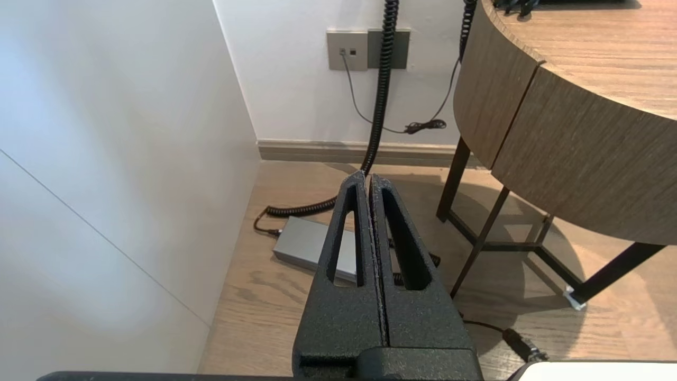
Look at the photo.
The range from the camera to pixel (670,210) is 31 cm.
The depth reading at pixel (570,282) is 71 cm.
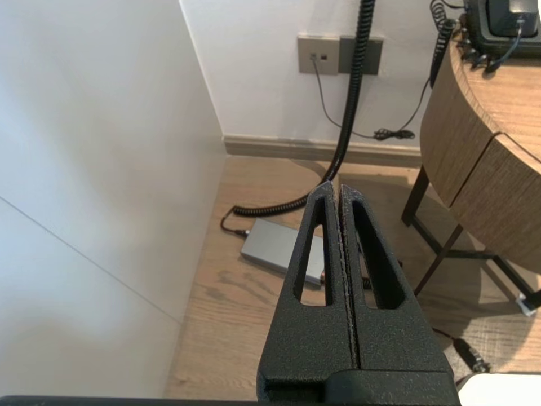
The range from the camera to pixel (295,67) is 79 cm.
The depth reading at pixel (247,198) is 99 cm.
